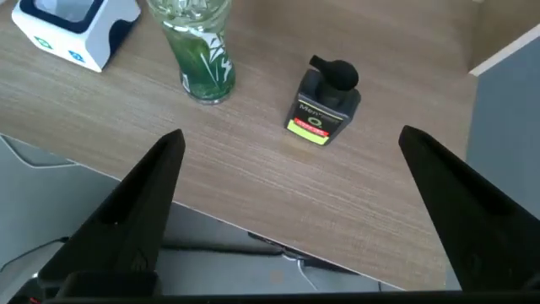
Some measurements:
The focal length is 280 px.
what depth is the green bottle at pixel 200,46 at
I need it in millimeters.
Roughly 265 millimeters
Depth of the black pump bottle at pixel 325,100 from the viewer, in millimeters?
Roughly 298 millimeters
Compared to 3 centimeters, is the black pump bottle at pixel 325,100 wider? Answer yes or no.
Yes
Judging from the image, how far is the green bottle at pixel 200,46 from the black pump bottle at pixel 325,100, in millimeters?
Roughly 139 millimeters
